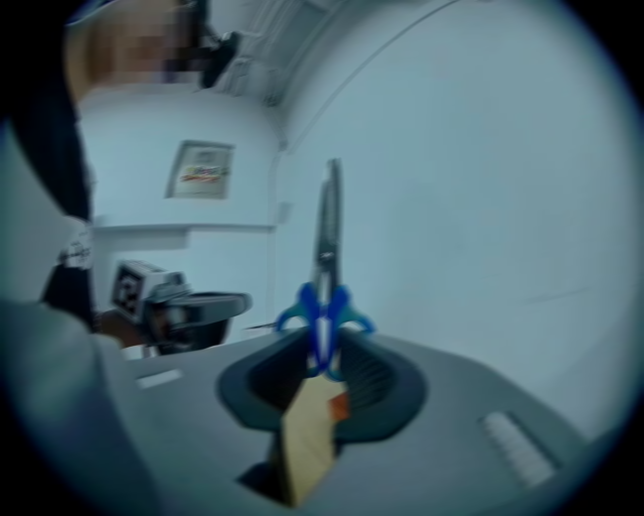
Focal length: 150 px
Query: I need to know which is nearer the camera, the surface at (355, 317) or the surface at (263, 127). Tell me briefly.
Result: The surface at (355, 317) is nearer.
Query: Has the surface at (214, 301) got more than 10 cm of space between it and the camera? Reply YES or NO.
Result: YES.
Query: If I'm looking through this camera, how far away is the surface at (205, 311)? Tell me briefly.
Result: Around 16.0 cm.
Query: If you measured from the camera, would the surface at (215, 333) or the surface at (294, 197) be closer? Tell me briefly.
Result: The surface at (215, 333) is nearer the lens.
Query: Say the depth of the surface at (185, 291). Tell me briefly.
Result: The surface at (185, 291) sits about 18.6 cm away.
